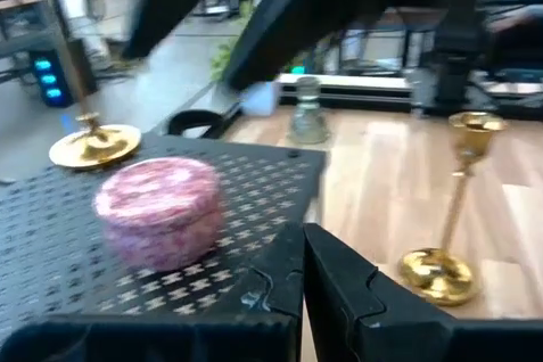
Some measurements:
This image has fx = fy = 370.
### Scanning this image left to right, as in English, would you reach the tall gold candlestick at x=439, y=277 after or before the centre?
after

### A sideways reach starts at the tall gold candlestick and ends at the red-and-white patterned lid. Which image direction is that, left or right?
left

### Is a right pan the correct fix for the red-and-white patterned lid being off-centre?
no

